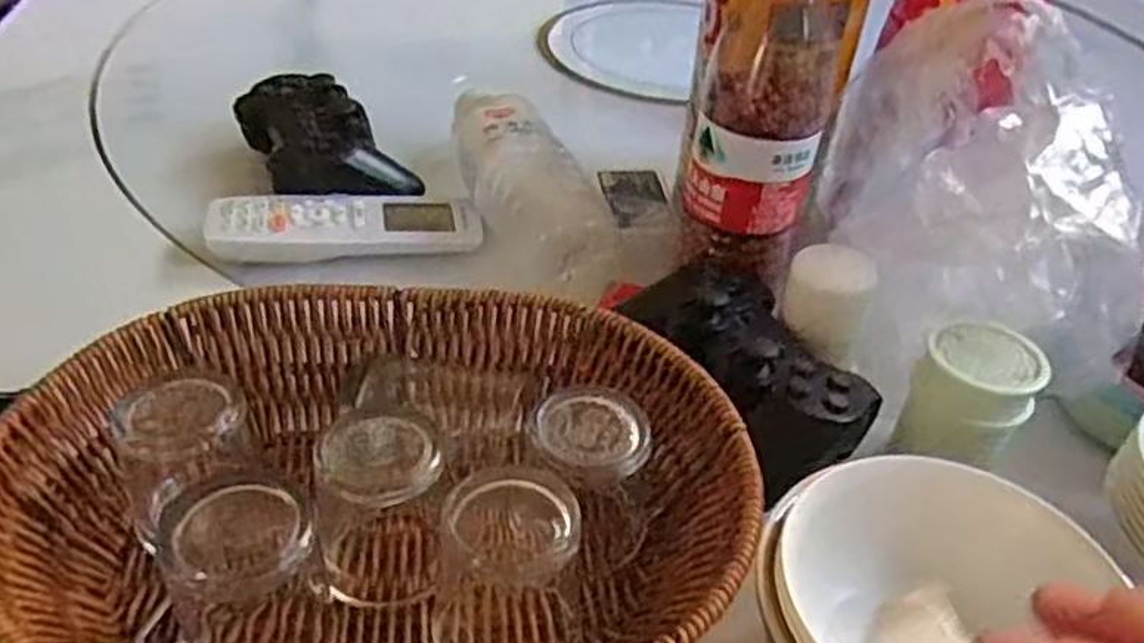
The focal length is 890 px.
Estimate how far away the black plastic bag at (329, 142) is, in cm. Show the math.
Opposite edges: (233, 104), (424, 191)
Actual size across the view ≈ 13.8 cm
Size in pixels = √((424 - 233)² + (191 - 104)²) = 210 px
Distance from the camera = focal length × actual size / size in pixels = 890 × 13.8 / 210 = 58.5 cm
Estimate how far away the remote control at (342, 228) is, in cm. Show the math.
Opposite edges: (202, 228), (483, 228)
Actual size across the view ≈ 16.8 cm
Size in pixels = 483 - 202 = 281 px
Distance from the camera = focal length × actual size / size in pixels = 890 × 16.8 / 281 = 53.2 cm
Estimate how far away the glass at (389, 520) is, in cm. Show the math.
Opposite edges: (384, 407), (383, 608)
Actual size across the view ≈ 7.6 cm
Size in pixels = √((384 - 383)² + (608 - 407)²) = 201 px
Distance from the camera = focal length × actual size / size in pixels = 890 × 7.6 / 201 = 33.7 cm
